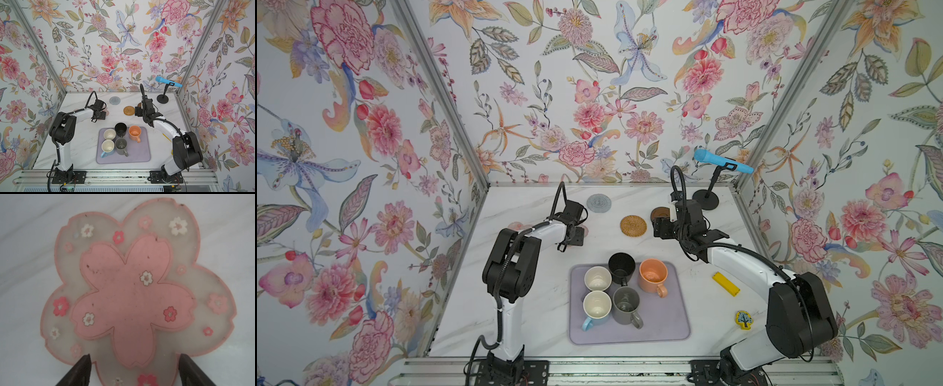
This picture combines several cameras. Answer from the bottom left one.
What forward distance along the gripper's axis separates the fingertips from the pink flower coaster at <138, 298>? 0.026 metres from the fingertips.
